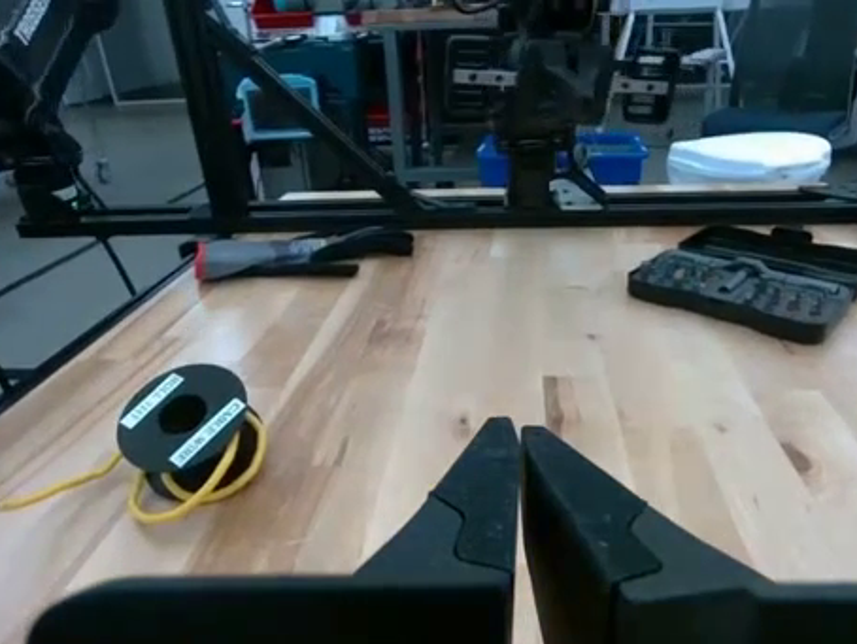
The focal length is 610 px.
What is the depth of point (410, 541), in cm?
6.5
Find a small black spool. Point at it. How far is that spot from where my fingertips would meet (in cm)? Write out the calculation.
Where the fingertips would meet: at (521, 448), depth: about 10.9 cm
Small black spool: at (184, 418), depth: about 32.4 cm
Forward = object depth - fingertip depth = 32.4 - 10.9 = 21.5 cm
Right of the fingertips: about -15.9 cm
Down from the fingertips: about 2.1 cm
Straight-line distance = sqrt(forward^2 + right^2 + down^2) = sqrt(21.5^2 + (-15.9)^2 + 2.1^2) = 26.8 cm
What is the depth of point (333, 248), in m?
0.630
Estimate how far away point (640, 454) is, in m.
0.344
